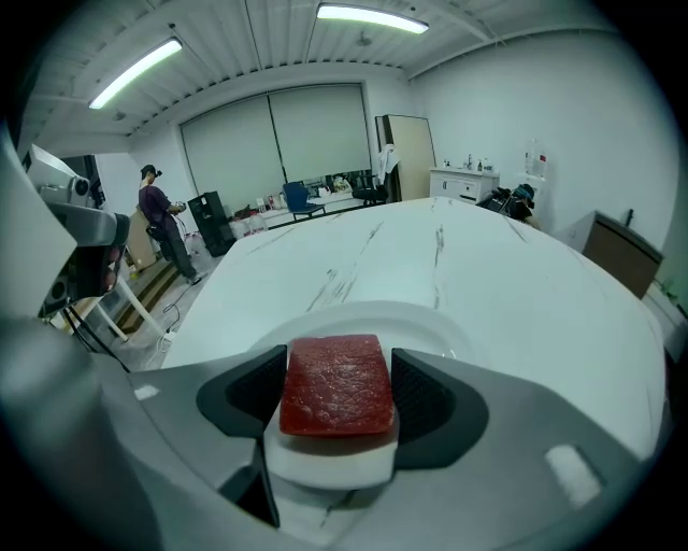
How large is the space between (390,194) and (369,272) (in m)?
3.18

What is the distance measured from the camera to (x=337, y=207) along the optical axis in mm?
3171

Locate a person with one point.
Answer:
(159, 221)

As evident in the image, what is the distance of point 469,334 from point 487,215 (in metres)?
0.40

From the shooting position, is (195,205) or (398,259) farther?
(195,205)

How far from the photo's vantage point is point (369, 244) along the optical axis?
0.910 feet

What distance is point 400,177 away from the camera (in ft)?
8.74

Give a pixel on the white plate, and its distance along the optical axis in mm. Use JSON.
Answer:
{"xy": [371, 315], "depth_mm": 152}

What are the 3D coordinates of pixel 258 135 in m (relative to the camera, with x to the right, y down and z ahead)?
(-1.549, -2.557, 2.329)

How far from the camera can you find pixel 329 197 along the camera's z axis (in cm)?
314.6

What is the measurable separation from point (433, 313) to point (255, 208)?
367.5 centimetres

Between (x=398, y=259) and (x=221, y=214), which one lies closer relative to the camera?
(x=398, y=259)

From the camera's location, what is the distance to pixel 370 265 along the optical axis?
8.85 inches

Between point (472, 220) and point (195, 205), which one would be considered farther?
point (195, 205)

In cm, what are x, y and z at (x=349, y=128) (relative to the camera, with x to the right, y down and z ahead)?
(18.4, -284.4, 263.2)

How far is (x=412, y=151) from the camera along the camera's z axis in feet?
8.28

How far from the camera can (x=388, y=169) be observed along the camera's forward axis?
2.30 m

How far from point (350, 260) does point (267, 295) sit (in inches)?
5.07

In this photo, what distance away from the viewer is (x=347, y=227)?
1.183ft
